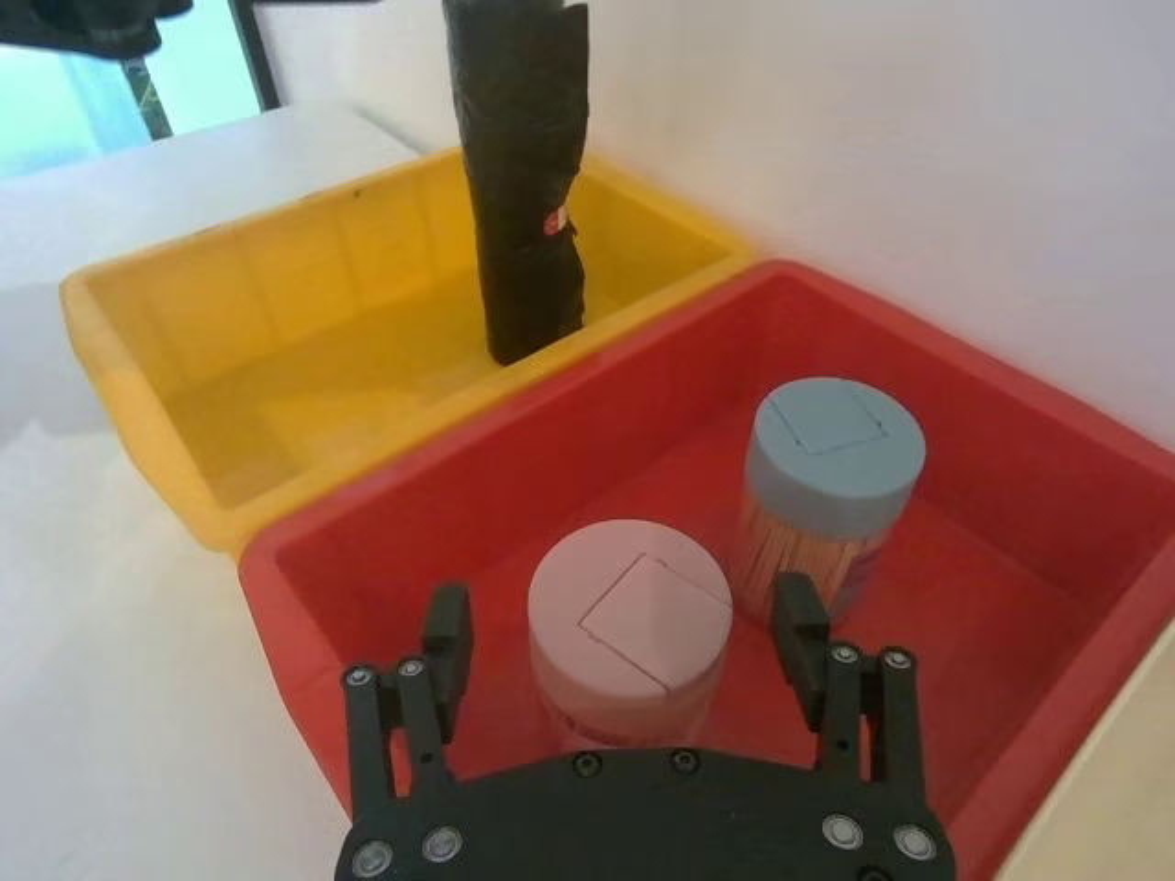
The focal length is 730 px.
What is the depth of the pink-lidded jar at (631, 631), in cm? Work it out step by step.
Physical span ≈ 4.7 cm
Opposite edges: (529, 631), (729, 631)
Apparent span = 729 − 529 = 200 px
Depth = focal length × physical span / apparent span = 730 × 4.7 / 200 = 17.2 cm
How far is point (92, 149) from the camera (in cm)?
182.8
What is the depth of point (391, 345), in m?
0.372
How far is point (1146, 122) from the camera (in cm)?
20.7
